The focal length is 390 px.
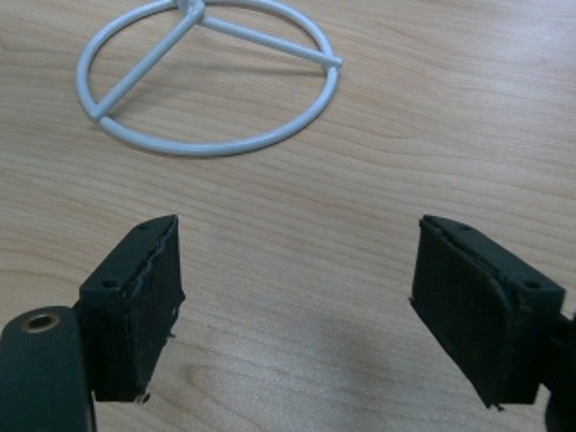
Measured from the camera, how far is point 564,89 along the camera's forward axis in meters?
0.21

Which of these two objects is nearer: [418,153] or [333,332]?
[333,332]

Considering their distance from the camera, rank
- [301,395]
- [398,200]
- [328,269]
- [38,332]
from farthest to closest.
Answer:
[398,200] → [328,269] → [301,395] → [38,332]

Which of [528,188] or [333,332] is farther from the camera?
[528,188]

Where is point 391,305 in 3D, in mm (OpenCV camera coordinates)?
(35, 30, 136)

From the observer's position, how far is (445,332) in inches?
3.49

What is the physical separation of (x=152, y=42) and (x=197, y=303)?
161 millimetres

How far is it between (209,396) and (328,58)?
0.17 meters

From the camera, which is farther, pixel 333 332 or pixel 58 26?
pixel 58 26

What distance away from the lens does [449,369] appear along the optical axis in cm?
12.5

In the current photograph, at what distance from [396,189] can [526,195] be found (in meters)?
0.06

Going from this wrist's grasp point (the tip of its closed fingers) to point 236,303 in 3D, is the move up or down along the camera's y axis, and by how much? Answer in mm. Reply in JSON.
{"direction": "down", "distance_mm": 23}

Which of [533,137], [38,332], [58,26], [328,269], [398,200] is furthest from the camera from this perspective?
[58,26]

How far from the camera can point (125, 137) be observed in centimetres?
16.9

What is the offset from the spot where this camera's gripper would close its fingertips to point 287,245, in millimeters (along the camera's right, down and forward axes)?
(-2, 5, 34)

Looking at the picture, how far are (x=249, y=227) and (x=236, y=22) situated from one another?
0.486 ft

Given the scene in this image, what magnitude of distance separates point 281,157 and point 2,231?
114 mm

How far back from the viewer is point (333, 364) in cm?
12.3

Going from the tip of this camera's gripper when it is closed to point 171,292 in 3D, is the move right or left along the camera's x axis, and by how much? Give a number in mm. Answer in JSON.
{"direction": "left", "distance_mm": 29}

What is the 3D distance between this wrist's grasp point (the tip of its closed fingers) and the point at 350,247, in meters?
0.04

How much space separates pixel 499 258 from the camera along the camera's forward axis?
77mm

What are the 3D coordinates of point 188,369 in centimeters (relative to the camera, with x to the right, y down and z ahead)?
(-3.1, 4.7, 11.8)

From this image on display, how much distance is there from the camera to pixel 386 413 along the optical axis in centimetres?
11.6

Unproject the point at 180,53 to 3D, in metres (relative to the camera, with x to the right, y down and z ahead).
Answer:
(-0.059, -0.090, 0.213)

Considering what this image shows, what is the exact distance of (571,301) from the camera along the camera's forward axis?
14.2cm

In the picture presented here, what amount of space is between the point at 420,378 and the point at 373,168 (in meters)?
0.09

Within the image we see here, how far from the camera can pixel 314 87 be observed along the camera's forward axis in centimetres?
20.1
